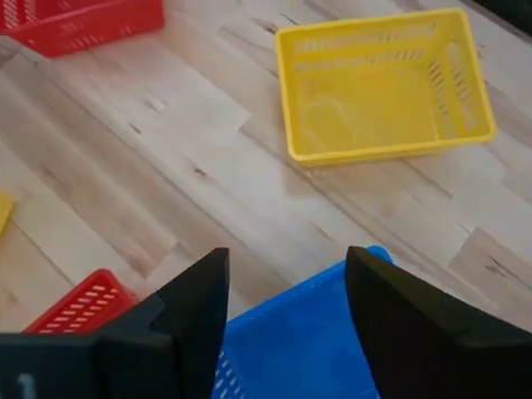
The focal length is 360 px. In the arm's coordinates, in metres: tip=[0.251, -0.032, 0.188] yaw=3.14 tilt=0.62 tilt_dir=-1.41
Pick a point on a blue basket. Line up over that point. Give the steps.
Blue basket: pixel (290, 350)
Spot straight below the gripper: (290, 282)
Offset right in the picture: about -0.001 m
Offset up in the picture: about -0.054 m
Picture right, in the arm's axes = (cos(yaw), sin(yaw)) = (cos(3.14), sin(3.14)) = (-1.000, 0.002)
Picture up, in the arm's axes = (-sin(yaw), cos(yaw)) = (-0.002, -1.000)
Move = offset right * picture right + offset up * picture up = -0.001 * (-1.000, 0.002) + (-0.054) * (-0.002, -1.000) = (0.001, 0.054) m
Goal = tip + move = (0.251, -0.032) + (0.001, 0.054) = (0.252, 0.022) m
Distance to move = sqrt(0.001^2 + 0.054^2) = 0.054 m
Lined up to begin with (within 0.02 m)? 0.054 >= 0.02, so no
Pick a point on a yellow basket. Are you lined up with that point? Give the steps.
Yellow basket: pixel (385, 94)
Spot straight below the gripper: (290, 282)
Offset right in the picture: about 0.091 m
Offset up in the picture: about 0.168 m
Picture right, in the arm's axes = (cos(yaw), sin(yaw)) = (cos(3.14), sin(3.14)) = (-1.000, 0.002)
Picture up, in the arm's axes = (-sin(yaw), cos(yaw)) = (-0.002, -1.000)
Move = offset right * picture right + offset up * picture up = 0.091 * (-1.000, 0.002) + 0.168 * (-0.002, -1.000) = (-0.091, -0.168) m
Goal = tip + move = (0.251, -0.032) + (-0.091, -0.168) = (0.160, -0.200) m
Distance to move = sqrt((-0.091)^2 + (-0.168)^2) = 0.191 m
Lined up (within 0.02 m)? 0.191 >= 0.02, so no
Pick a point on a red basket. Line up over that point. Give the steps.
Red basket: pixel (59, 27)
Spot straight below the gripper: (290, 282)
Offset right in the picture: about -0.200 m
Offset up in the picture: about 0.221 m
Picture right, in the arm's axes = (cos(yaw), sin(yaw)) = (cos(3.14), sin(3.14)) = (-1.000, 0.002)
Picture up, in the arm's axes = (-sin(yaw), cos(yaw)) = (-0.002, -1.000)
Move = offset right * picture right + offset up * picture up = -0.200 * (-1.000, 0.002) + 0.221 * (-0.002, -1.000) = (0.200, -0.221) m
Goal = tip + move = (0.251, -0.032) + (0.200, -0.221) = (0.451, -0.253) m
Distance to move = sqrt(0.200^2 + (-0.221)^2) = 0.298 m
Lined up to begin with (within 0.02 m)? 0.298 >= 0.02, so no
